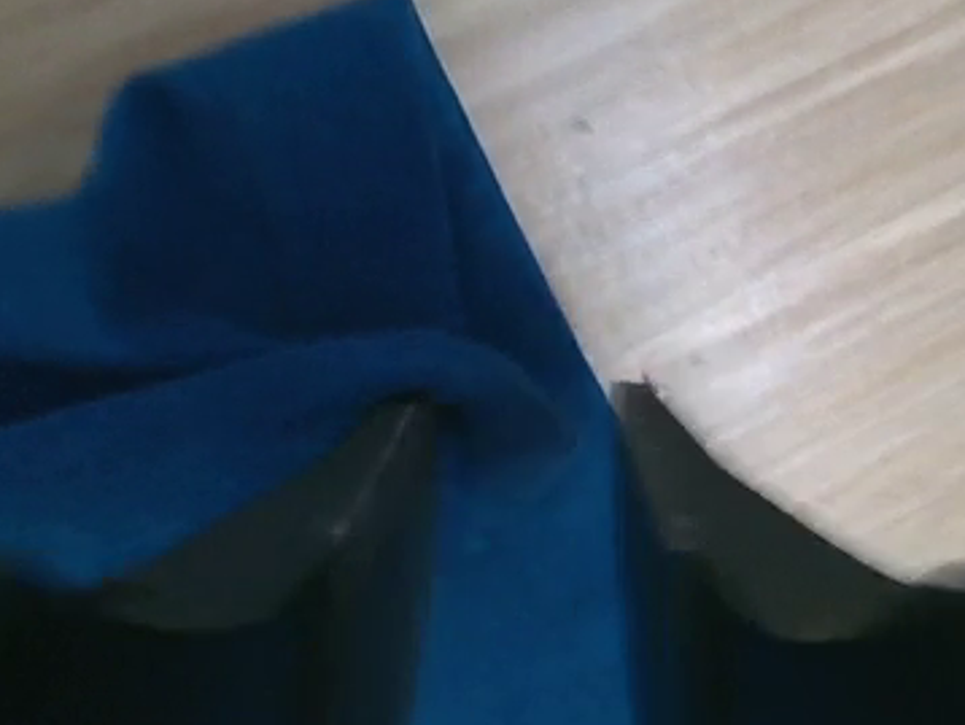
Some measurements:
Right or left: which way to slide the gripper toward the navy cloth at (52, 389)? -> Left
